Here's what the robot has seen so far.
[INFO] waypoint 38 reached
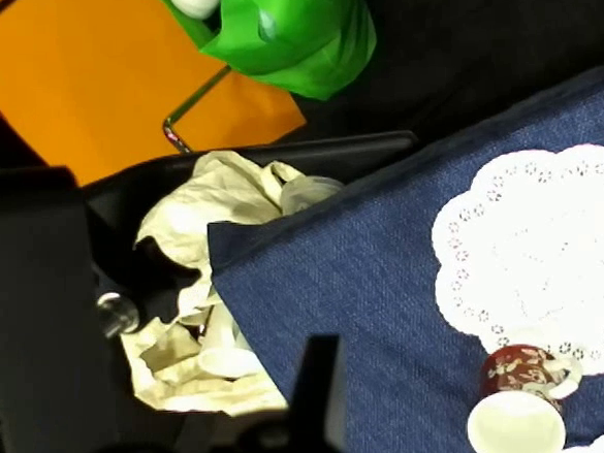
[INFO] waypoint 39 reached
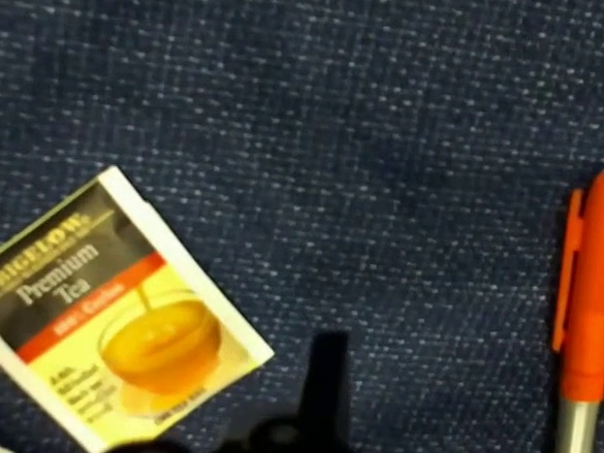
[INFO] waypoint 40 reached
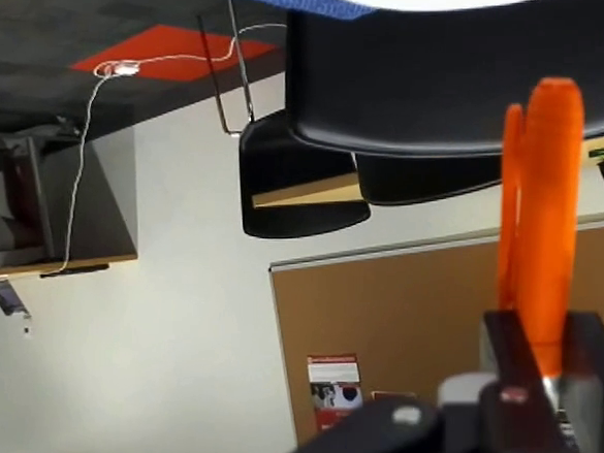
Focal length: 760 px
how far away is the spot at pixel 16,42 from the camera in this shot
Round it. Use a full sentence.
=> The spot at pixel 16,42 is at a depth of 2.7 m.
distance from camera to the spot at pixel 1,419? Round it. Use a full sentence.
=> In camera coordinates, the spot at pixel 1,419 has a depth of 5.1 m.
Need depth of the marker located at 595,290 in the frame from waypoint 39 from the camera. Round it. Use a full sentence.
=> The estimated depth of the marker located at 595,290 in the frame from waypoint 39 from the camera is 0.2 m.
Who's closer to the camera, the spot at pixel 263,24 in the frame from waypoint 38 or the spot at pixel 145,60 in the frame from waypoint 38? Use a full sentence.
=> Of the spot at pixel 263,24 in the frame from waypoint 38 and the spot at pixel 145,60 in the frame from waypoint 38, the camera is closer to the spot at pixel 263,24 in the frame from waypoint 38.
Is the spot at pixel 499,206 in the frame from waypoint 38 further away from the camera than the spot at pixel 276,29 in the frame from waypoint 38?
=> no
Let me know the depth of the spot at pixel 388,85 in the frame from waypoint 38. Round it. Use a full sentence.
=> From where the picture was taken, the spot at pixel 388,85 in the frame from waypoint 38 is about 1.5 m away.
